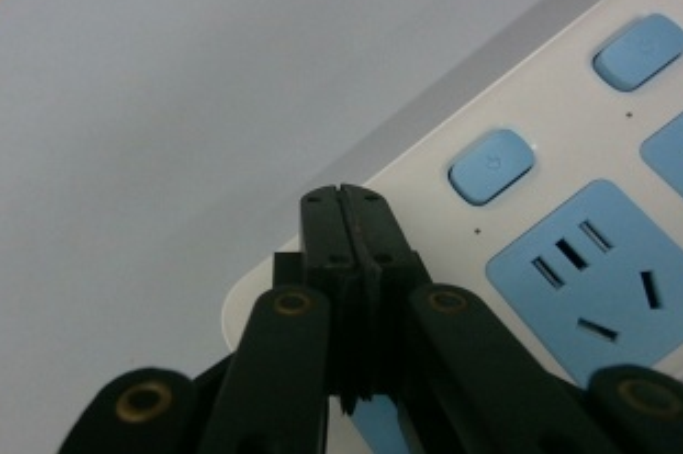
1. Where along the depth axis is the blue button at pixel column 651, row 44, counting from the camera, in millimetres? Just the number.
106
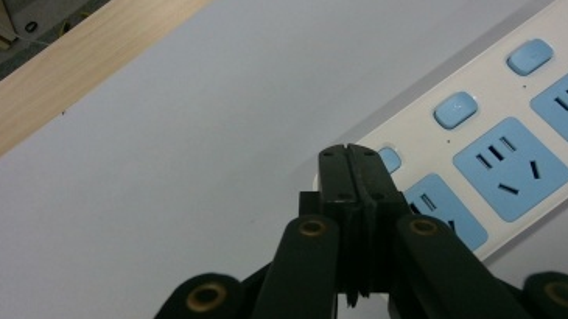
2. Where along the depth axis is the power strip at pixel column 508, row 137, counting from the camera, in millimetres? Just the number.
144
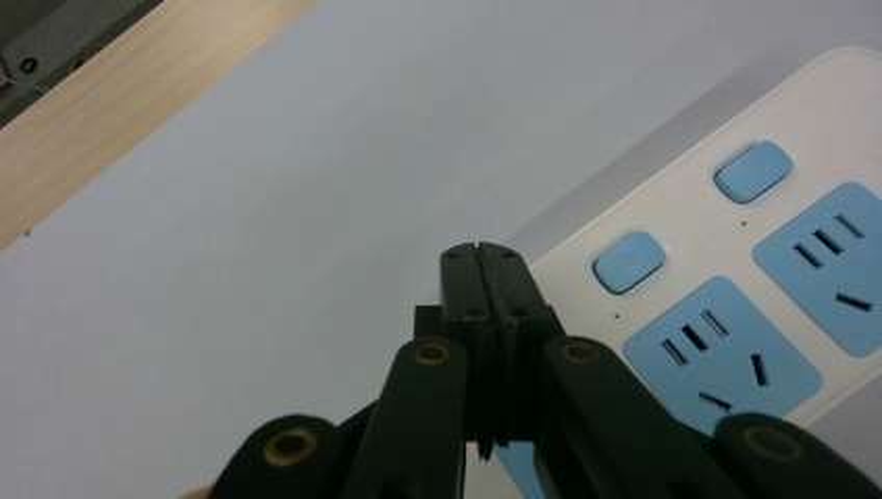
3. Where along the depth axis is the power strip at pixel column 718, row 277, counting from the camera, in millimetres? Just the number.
119
